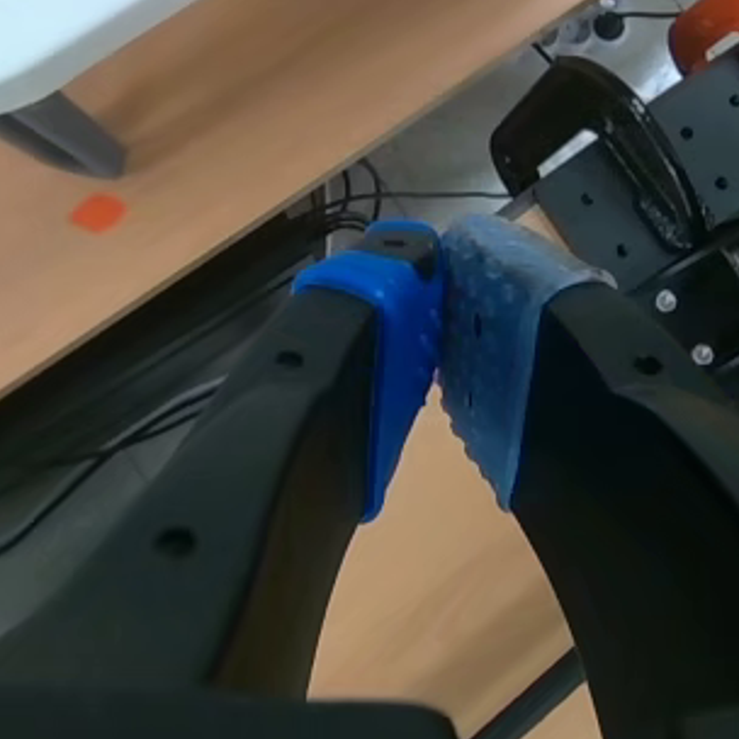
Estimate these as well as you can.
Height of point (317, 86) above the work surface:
0.0cm
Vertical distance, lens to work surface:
48.7cm
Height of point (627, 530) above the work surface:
39.9cm
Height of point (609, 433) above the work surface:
39.8cm
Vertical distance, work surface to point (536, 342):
38.3cm
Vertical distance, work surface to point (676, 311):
3.8cm
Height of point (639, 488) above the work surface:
40.2cm
